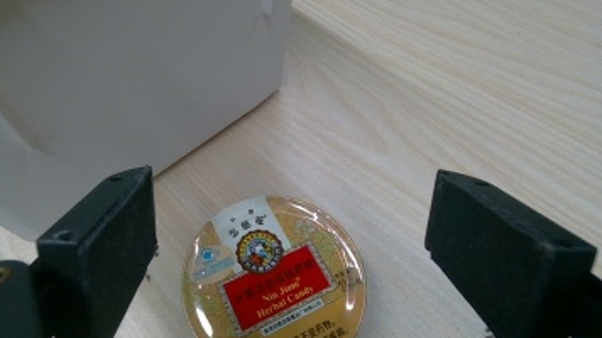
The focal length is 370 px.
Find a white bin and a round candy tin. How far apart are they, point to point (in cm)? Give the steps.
White bin: pixel (82, 63), depth ≈ 11.5 cm
Round candy tin: pixel (274, 278), depth ≈ 13.9 cm
Difference across the image ≈ 9.7 cm
Depth difference = 13.9 − 11.5 = 2.4 cm
Straight-line distance = √(difference across the image² + depth difference²) = √(9.7² + 2.4²) = 10.0 cm
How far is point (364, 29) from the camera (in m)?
0.256
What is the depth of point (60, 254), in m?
0.062
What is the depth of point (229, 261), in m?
0.143
